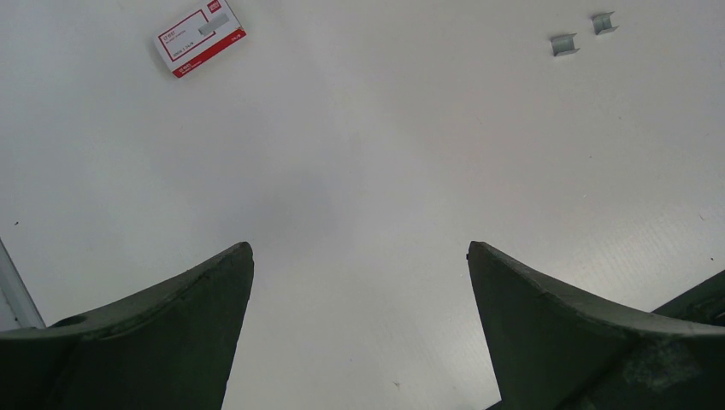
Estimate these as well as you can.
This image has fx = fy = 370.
How far laterally do the gripper fingers have to travel to be aligned with the small cardboard box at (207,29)? [cm] No need to be exact. Left: 13 cm.
Teleop check — nudging the hand 30 cm forward, would it still be short of the small cardboard box? Return a boolean. False
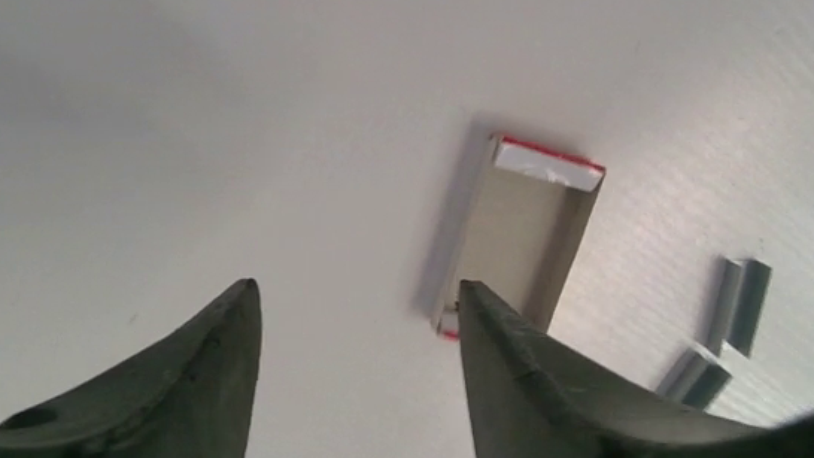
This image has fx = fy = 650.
How far laterally do the gripper fingers have to travel to be aligned with the small cardboard box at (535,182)? [cm] No need to be exact. Right: 6 cm.
Teleop check — nudging the hand 4 cm forward, would it still be short of the small cardboard box? Return a boolean. True
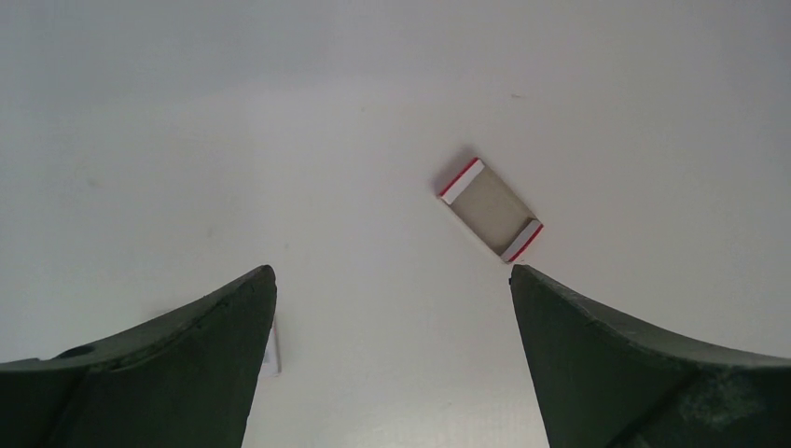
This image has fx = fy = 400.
How far laterally do the gripper fingers have to travel to be aligned with the small cardboard box at (484,203)? [cm] No need to be exact. Right: 6 cm.
Teleop check — nudging the hand 20 cm forward, would it still be short of the small cardboard box at (484,203)? Return a boolean. False
